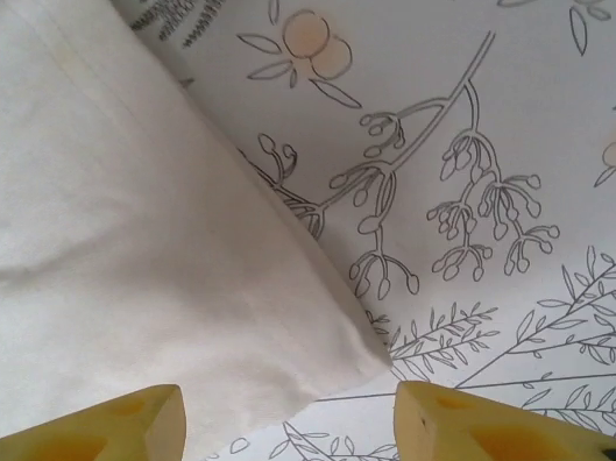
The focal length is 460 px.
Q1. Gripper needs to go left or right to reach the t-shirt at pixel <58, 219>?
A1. left

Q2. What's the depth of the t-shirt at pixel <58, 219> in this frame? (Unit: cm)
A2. 12.1 cm

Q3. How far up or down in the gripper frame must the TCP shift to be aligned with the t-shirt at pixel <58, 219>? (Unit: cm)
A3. up by 2.3 cm

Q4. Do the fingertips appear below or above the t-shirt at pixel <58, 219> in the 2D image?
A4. below

